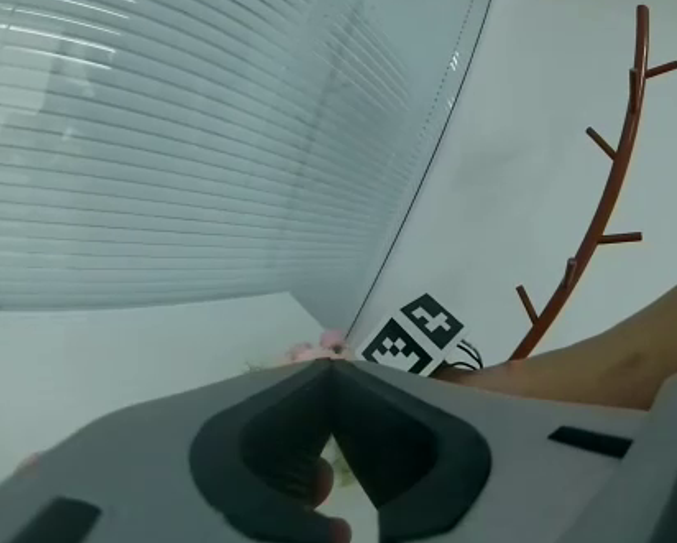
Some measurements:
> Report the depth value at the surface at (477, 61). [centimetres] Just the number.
56.3
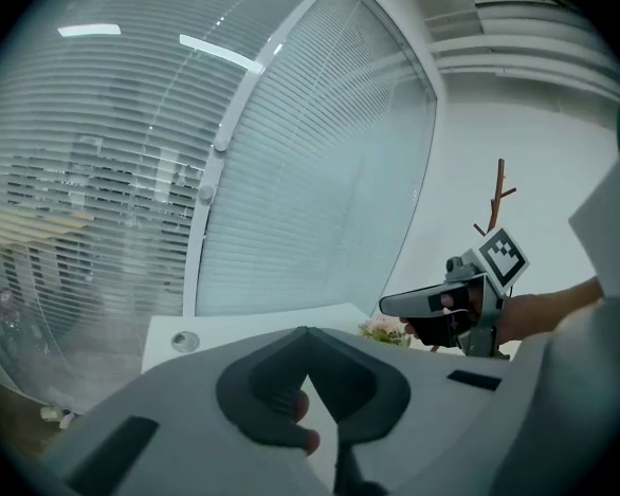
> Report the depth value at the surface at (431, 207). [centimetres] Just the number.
88.6
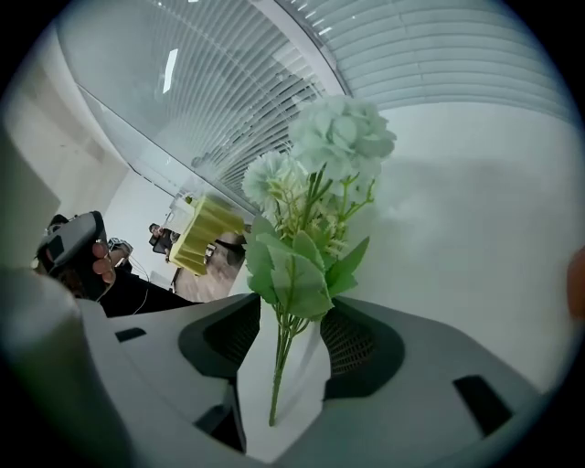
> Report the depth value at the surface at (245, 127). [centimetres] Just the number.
40.4
